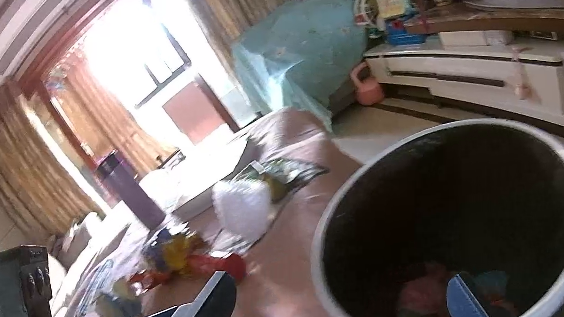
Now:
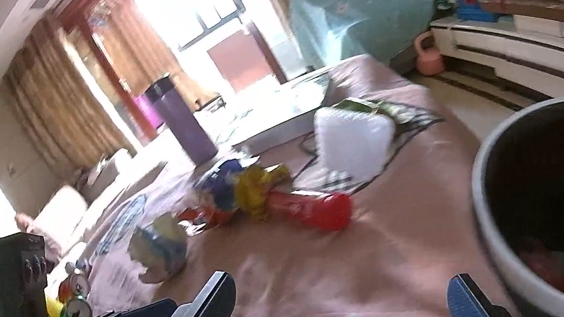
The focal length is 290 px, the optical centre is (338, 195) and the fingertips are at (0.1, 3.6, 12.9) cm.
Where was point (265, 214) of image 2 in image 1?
[190, 272]
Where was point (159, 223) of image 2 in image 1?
[117, 287]
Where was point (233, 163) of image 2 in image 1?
[166, 232]
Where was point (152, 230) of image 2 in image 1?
[113, 293]
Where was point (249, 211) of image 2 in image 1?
[178, 271]
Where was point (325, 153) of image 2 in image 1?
[223, 221]
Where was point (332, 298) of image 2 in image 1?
out of view
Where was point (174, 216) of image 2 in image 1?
[127, 279]
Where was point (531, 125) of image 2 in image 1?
[383, 170]
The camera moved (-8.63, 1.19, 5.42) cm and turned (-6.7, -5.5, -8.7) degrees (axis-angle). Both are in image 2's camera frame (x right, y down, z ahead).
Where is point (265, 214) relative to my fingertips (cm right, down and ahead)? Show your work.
Match in image 1: (190, 272)
Lens distortion: too large to triangulate
Depth ≈ 28.8 cm
Right of the camera ≈ -7.4 cm
Down from the camera ≈ 1.9 cm
From the fingertips = (right, down, depth) − fingertips = (-7.4, 1.9, 28.8) − (0.1, 3.6, 12.9) = (-7.5, -1.7, 15.9) cm
If I closed now, would that point be between the fingertips? no
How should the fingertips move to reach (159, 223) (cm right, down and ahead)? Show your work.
Match in image 1: (117, 287)
Lens distortion: too large to triangulate
Depth ≈ 29.3 cm
Right of the camera ≈ -21.1 cm
Down from the camera ≈ 3.3 cm
From the fingertips = (right, down, depth) − fingertips = (-21.1, 3.3, 29.3) − (0.1, 3.6, 12.9) = (-21.2, -0.3, 16.4) cm
If I closed now, would that point be between the fingertips? no
